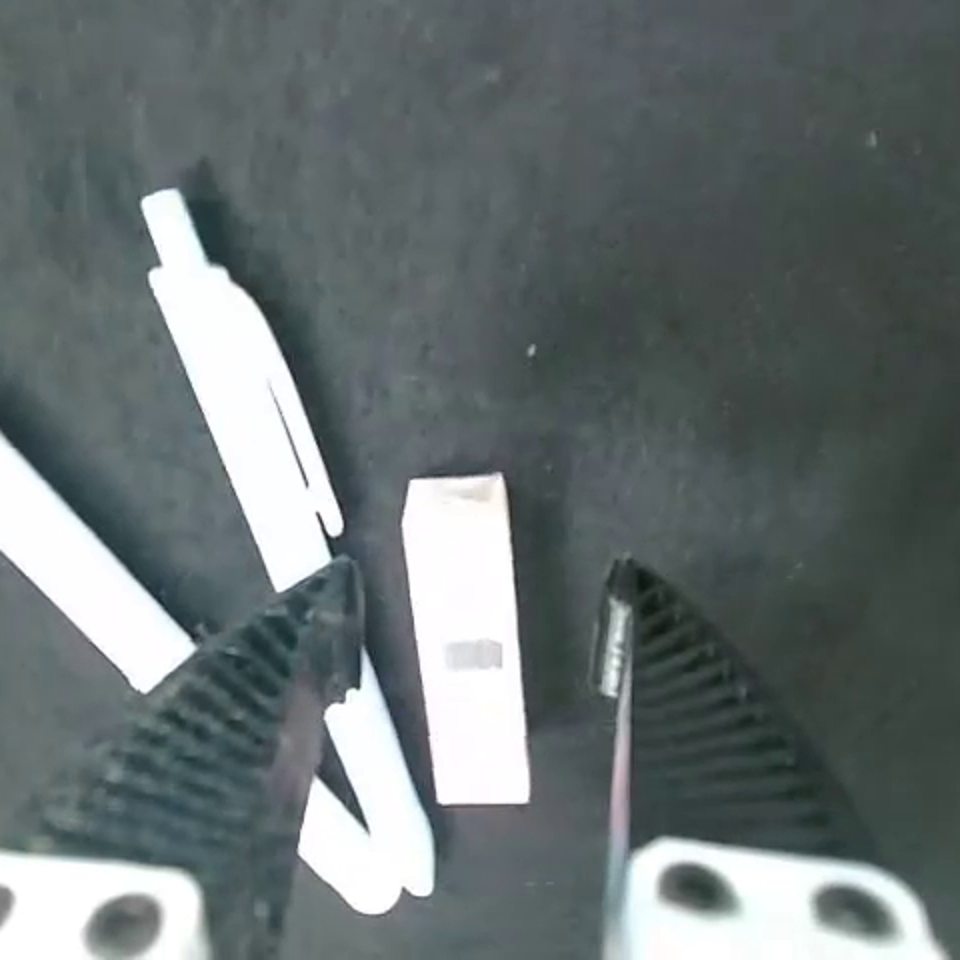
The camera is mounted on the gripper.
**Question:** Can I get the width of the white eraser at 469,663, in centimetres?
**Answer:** 1.6 centimetres

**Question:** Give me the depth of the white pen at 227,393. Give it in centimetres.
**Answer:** 14.2 centimetres

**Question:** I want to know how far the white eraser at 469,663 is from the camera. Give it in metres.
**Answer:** 0.150 metres

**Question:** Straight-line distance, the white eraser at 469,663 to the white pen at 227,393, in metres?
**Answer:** 0.059 metres

